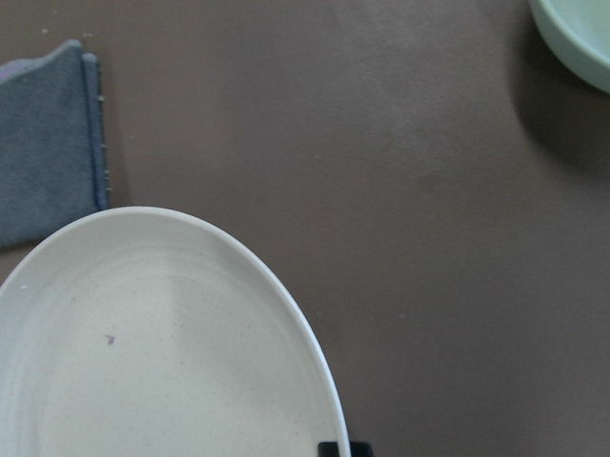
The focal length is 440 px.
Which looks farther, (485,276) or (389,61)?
(389,61)

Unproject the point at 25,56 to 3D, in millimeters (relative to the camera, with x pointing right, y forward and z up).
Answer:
(-199, 311, 121)

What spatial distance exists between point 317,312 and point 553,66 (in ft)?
0.582

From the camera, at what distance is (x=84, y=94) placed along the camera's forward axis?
11.20 inches

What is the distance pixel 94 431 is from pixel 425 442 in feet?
0.535

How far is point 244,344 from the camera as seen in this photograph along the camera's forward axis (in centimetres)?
19.5

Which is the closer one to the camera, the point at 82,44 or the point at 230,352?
the point at 230,352

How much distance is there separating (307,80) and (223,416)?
0.185 meters

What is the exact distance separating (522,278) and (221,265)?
0.481 feet

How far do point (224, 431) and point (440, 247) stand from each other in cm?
13.7

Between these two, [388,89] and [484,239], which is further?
[388,89]

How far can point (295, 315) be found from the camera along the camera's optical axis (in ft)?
0.616

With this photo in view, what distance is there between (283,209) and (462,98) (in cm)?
11.4

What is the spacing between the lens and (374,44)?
251 mm

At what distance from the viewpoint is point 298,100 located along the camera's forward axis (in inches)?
10.15

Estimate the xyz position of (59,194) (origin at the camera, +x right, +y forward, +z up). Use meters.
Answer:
(-0.157, 0.280, 0.021)

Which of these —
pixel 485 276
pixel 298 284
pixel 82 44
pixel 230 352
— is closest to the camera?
pixel 230 352

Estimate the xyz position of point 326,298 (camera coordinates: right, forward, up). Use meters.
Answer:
(0.011, 0.240, -0.039)

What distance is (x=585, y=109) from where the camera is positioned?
220mm

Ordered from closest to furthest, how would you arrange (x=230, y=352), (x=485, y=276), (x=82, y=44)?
(x=230, y=352) < (x=485, y=276) < (x=82, y=44)

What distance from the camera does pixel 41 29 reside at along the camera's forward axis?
311 millimetres

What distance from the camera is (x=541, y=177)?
0.726 feet

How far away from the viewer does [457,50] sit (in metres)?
0.239
